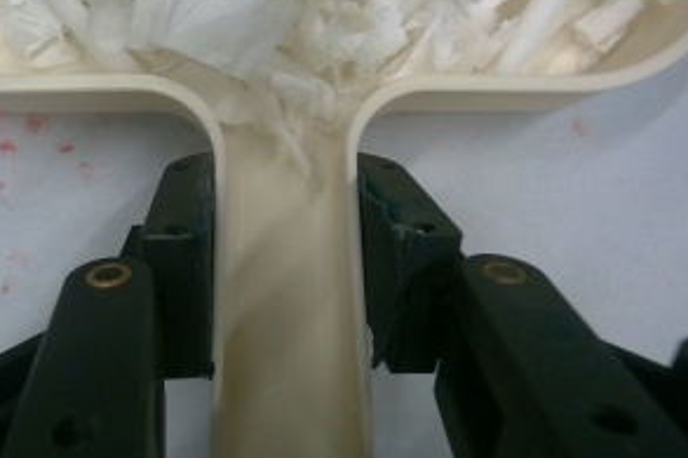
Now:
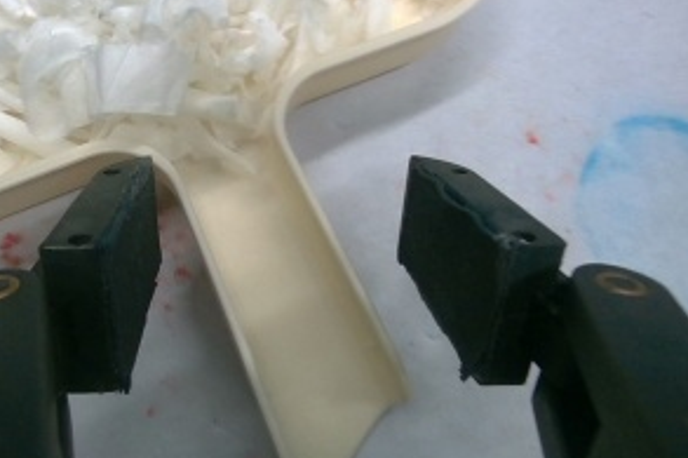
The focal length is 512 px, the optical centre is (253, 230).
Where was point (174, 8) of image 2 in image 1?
moved
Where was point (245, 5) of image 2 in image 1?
moved
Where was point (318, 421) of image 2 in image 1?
hidden
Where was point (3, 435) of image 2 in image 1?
on the gripper
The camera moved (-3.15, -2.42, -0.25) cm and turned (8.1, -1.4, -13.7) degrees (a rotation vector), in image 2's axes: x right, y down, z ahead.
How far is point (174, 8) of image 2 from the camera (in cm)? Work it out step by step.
In image 1: it moved, so can't triangulate
Depth ≈ 10.1 cm
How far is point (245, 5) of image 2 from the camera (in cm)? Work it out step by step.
In image 1: it moved, so can't triangulate
Depth ≈ 11.1 cm
